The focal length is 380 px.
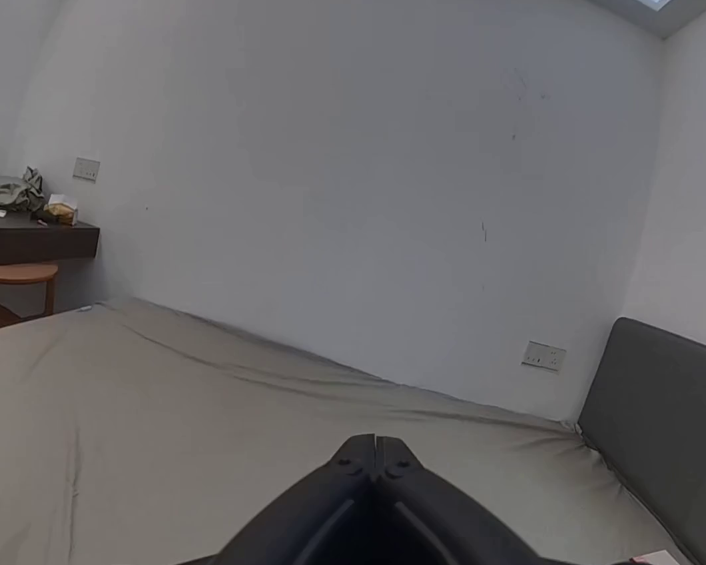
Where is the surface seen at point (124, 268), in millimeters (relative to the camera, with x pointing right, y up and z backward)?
(-1032, 61, -1524)

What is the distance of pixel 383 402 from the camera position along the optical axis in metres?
1.22

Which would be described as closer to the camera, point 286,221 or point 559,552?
point 559,552

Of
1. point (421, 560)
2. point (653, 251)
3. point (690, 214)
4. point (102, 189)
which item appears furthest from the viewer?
point (102, 189)

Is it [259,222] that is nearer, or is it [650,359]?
[650,359]

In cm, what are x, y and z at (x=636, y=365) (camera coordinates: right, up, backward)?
(98.9, -29.3, -106.5)

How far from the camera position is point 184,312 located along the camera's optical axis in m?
1.51

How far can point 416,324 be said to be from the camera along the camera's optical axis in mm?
1415

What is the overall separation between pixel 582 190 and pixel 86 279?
2.23 m

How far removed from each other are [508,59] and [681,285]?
3.542ft

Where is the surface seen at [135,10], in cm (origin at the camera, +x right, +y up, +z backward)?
(-111.3, 135.7, -138.8)

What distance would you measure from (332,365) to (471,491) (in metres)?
0.73

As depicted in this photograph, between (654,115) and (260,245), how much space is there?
180.2 cm

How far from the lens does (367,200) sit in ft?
4.54

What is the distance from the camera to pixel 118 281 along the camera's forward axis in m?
1.53

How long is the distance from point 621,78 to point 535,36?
434 millimetres

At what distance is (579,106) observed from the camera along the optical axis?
1.26 meters

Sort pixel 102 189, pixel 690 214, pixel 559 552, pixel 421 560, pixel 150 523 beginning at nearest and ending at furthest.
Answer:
1. pixel 421 560
2. pixel 150 523
3. pixel 559 552
4. pixel 690 214
5. pixel 102 189

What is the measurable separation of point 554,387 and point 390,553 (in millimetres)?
1582

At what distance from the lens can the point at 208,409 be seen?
0.89 meters

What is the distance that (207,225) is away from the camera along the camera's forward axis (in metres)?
1.46

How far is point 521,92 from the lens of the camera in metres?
1.28

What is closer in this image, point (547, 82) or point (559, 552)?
point (559, 552)
